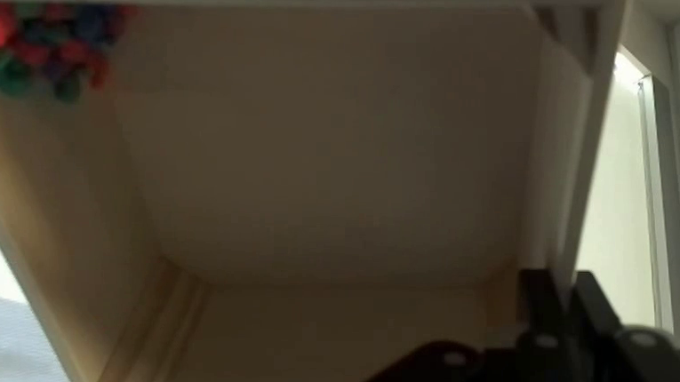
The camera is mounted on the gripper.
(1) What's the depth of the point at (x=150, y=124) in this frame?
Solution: Approx. 8.4in
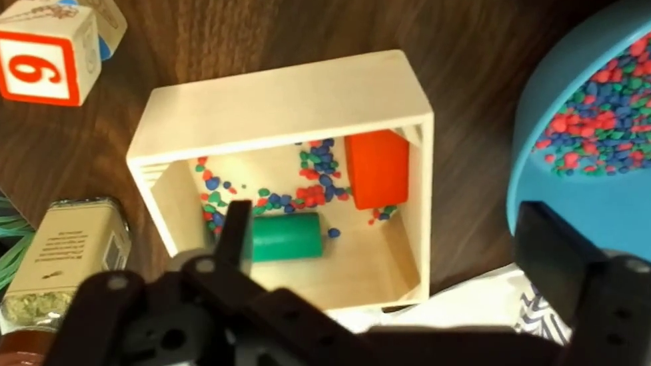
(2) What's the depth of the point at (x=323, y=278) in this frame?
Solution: Approx. 12.1in
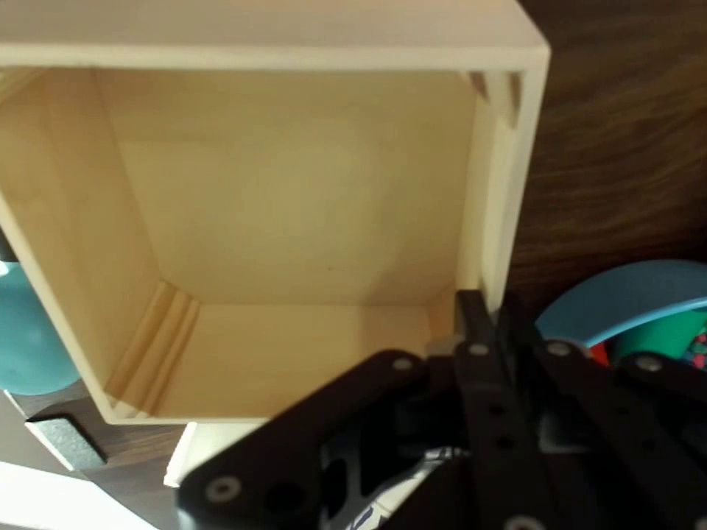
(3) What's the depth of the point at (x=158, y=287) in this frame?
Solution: Approx. 9.0in
